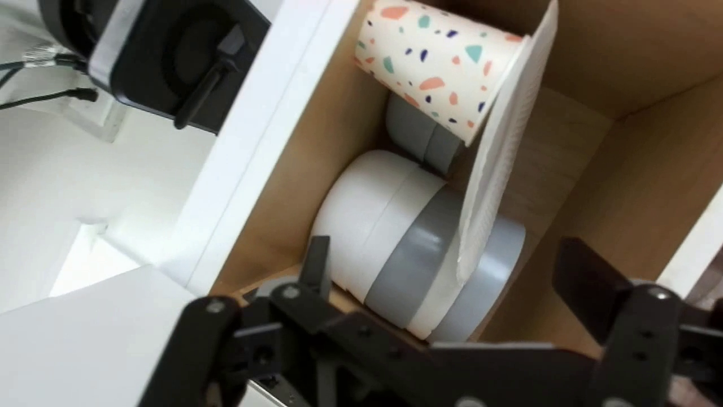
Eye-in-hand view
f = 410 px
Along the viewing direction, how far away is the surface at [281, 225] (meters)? That's 0.384 m.
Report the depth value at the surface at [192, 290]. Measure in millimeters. I'd estimate 319 mm.
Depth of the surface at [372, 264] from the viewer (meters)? 0.439 m from the camera.
